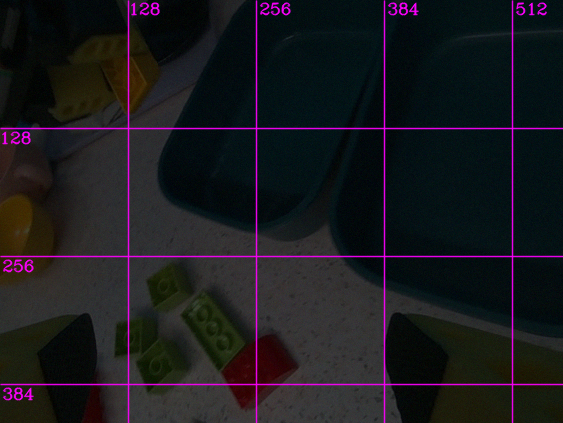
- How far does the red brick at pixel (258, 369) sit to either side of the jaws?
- Right 1.6 cm.
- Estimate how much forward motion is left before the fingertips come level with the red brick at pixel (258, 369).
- 13.7 cm.
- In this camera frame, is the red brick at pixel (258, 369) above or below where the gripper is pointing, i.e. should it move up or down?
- Down.
